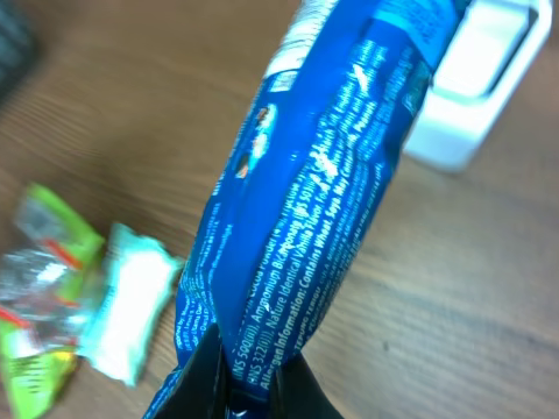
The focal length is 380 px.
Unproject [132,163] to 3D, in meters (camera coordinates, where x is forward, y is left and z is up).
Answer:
(0.407, 0.164, 0.051)

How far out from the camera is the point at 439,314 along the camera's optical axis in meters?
0.306

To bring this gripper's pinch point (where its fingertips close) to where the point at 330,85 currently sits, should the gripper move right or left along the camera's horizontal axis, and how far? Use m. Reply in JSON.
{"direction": "right", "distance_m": 0.019}

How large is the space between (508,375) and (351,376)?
0.110 meters

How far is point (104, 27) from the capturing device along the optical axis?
49.5 centimetres

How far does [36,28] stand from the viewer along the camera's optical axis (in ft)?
1.713

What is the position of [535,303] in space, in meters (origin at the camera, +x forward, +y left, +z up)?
(0.299, -0.191, -0.070)

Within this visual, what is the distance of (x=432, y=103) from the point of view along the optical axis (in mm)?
302

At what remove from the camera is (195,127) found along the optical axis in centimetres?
41.0

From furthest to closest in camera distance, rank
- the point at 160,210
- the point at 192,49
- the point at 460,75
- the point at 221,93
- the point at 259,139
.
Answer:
the point at 192,49, the point at 221,93, the point at 160,210, the point at 460,75, the point at 259,139

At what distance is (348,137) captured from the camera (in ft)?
0.261

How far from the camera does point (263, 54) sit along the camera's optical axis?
0.428 meters

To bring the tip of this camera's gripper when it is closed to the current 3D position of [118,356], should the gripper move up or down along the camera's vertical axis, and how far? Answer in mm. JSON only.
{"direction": "down", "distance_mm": 90}

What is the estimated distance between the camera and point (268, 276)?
0.075m

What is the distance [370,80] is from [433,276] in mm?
270

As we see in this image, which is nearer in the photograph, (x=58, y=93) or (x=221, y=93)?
(x=221, y=93)

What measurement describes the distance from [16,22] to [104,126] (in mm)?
178

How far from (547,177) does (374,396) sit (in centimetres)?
22.8

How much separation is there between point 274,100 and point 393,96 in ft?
0.086

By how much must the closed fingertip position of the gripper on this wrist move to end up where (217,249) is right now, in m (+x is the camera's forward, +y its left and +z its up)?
(-0.011, 0.006, 0.025)

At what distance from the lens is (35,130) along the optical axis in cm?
45.1

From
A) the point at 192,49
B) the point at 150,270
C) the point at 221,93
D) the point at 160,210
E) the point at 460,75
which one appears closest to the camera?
the point at 460,75

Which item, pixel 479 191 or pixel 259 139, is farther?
pixel 479 191

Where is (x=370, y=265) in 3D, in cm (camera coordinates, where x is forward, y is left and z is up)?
(32.7, -7.6, -4.8)

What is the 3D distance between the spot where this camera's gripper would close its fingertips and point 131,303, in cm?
25.6

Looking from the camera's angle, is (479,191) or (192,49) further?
(192,49)

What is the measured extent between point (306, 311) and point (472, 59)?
291mm
